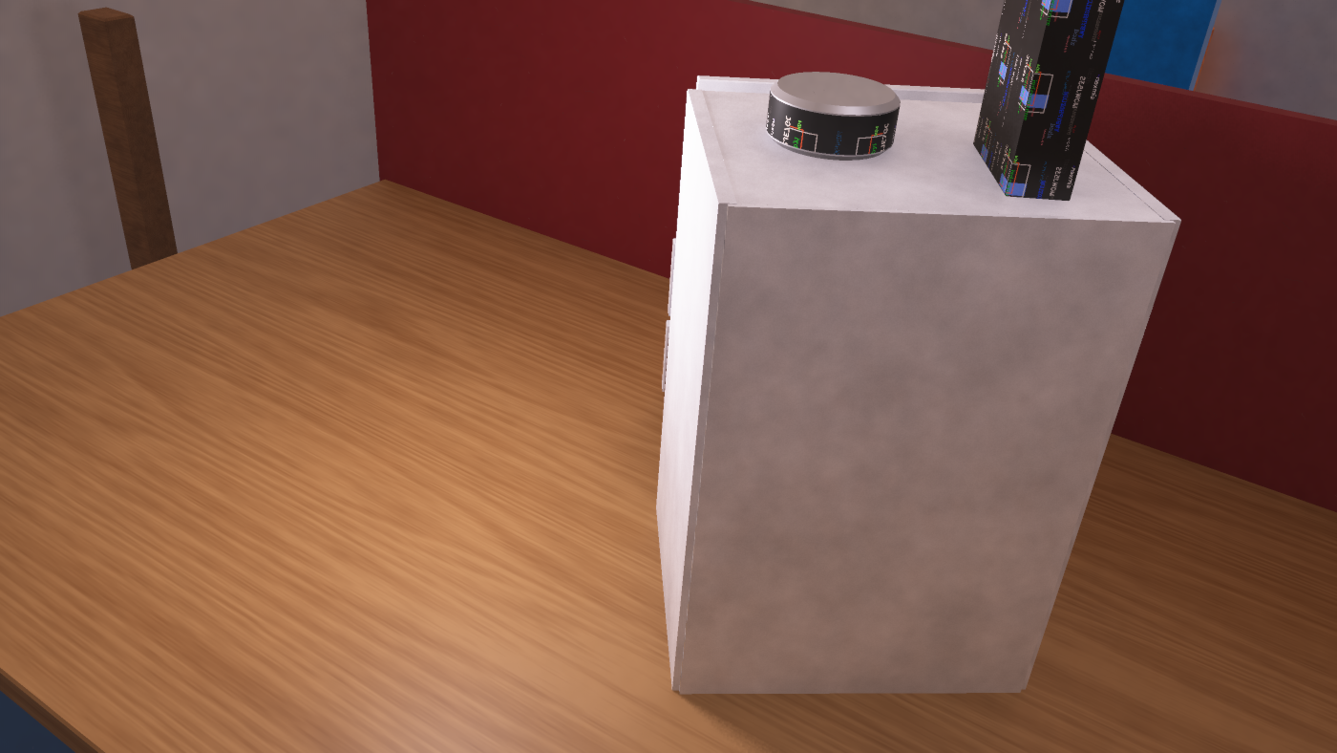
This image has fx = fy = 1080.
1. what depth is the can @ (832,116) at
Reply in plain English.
That's 67.3 cm.
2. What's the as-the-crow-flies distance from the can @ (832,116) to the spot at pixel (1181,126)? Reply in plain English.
About 50.9 cm apart.
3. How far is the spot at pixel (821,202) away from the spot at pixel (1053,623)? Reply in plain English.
~47.7 cm
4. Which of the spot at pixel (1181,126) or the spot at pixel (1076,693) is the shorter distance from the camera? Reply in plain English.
I'd say the spot at pixel (1076,693).
